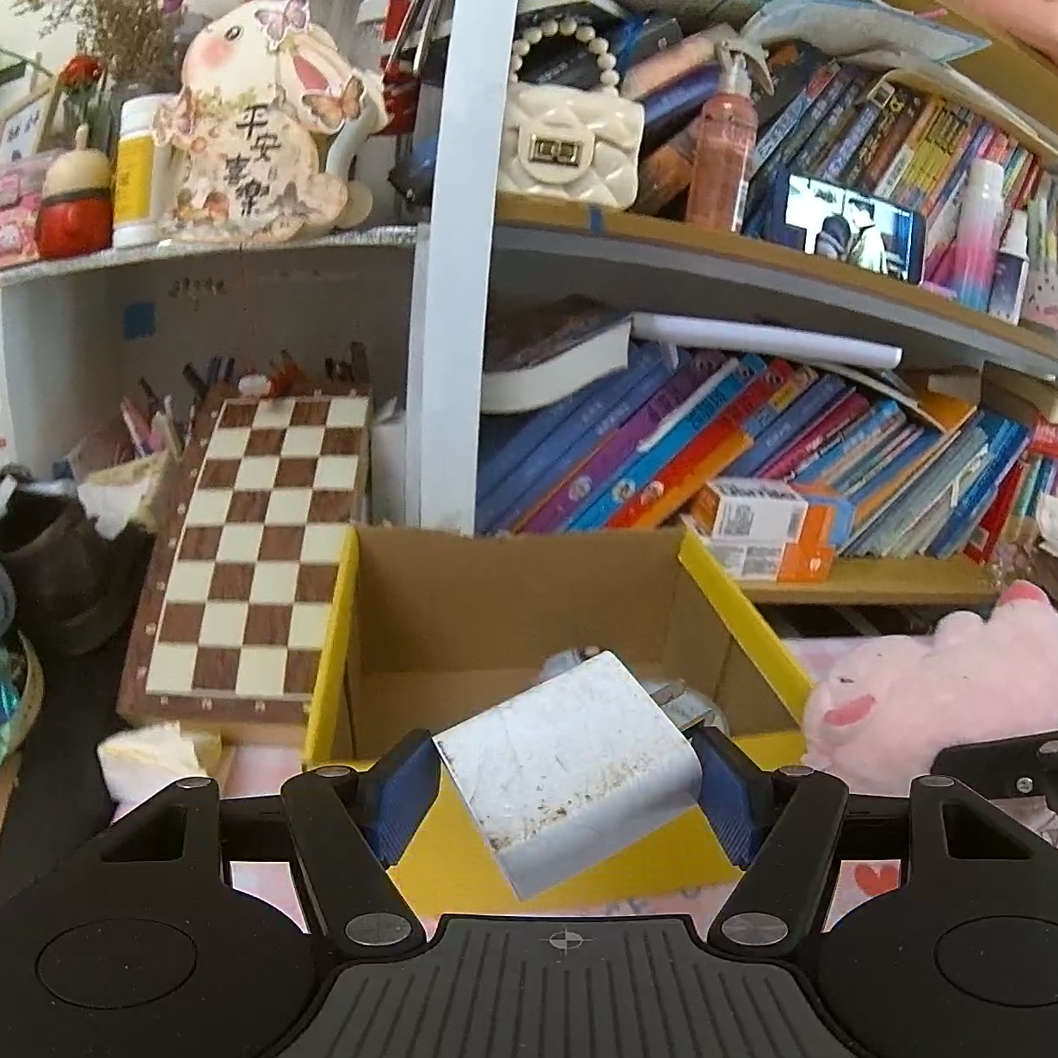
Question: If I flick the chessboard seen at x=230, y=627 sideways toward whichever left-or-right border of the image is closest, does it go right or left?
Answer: left

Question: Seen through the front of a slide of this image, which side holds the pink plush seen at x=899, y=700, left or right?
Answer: right

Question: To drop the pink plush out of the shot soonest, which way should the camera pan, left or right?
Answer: left

